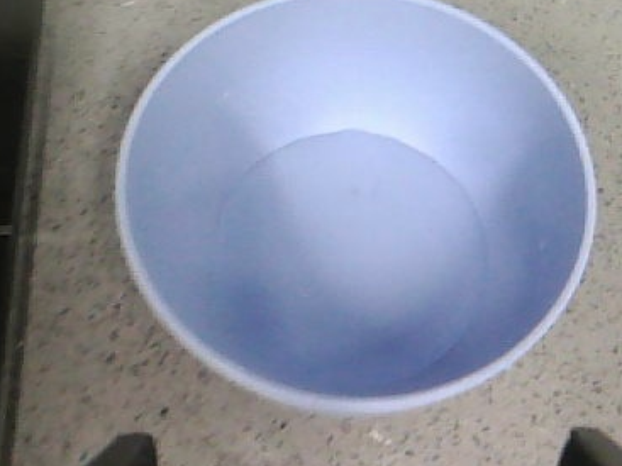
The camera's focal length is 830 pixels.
How much distance separates the camera from the spot at 449,55? Answer in millimetres.
Answer: 302 mm
How far does the spot at 172,397 sit from the spot at 394,436? Answer in millimetres.
Answer: 81 mm
distance camera the spot at 394,436
Answer in millimetres.
Answer: 294 mm
Find the distance between the spot at 61,22 and the camera. Answer in millimetres.
Answer: 380 mm
Need depth of the spot at 533,148 from the camera. Answer in millimetres.
Answer: 289 mm
